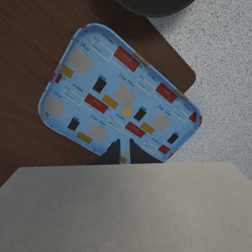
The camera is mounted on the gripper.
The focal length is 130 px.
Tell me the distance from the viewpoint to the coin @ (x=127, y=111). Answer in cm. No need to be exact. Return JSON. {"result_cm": 24}
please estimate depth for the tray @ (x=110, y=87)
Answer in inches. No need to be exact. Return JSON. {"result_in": 9}
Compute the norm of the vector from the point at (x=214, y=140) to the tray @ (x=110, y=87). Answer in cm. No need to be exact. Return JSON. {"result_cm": 24}
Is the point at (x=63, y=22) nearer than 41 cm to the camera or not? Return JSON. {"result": true}
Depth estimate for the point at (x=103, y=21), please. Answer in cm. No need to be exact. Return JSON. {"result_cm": 19}
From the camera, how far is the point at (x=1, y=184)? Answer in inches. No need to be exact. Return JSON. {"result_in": 12}
